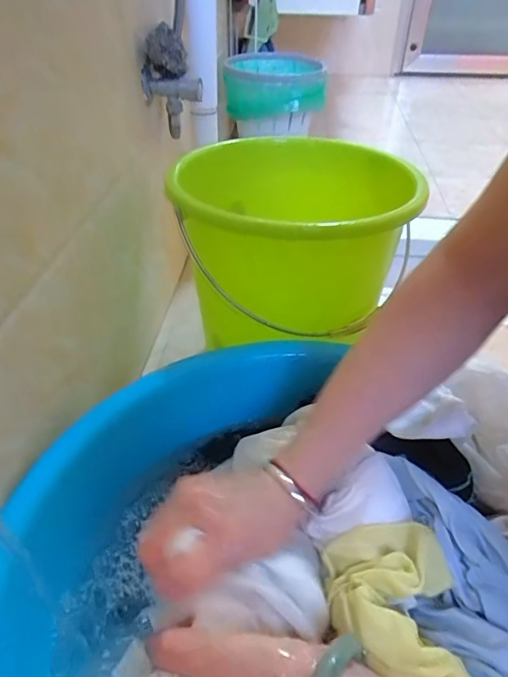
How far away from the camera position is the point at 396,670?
0.270 metres

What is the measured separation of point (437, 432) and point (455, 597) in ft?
0.378

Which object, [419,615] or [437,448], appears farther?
[437,448]

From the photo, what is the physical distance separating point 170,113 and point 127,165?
0.129m

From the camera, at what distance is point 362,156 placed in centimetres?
74.3

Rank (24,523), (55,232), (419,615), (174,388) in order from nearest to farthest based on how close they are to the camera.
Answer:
1. (419,615)
2. (24,523)
3. (55,232)
4. (174,388)

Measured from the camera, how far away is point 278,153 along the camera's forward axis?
703mm

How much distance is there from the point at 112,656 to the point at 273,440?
218 millimetres

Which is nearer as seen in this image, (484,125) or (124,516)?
(124,516)

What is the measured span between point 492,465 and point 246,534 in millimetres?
225

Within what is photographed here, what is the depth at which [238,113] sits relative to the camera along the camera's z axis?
49.51 inches

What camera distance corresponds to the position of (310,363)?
0.544 metres

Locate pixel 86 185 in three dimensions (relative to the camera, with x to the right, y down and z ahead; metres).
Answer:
(-0.176, -0.160, 0.495)

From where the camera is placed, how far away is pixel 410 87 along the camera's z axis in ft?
7.261

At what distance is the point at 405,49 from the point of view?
85.17 inches

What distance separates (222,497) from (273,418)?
0.768 ft

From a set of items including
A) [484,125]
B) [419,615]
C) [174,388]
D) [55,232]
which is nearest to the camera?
[419,615]

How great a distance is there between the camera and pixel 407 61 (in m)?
2.191

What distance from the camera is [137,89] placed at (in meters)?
0.663

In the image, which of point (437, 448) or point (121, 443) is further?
point (121, 443)

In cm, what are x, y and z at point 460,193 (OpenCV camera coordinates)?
(54.3, -38.3, 124.2)

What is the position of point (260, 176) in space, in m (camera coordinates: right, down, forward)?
(0.009, -0.239, 0.698)

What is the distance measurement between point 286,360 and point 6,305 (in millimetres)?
288
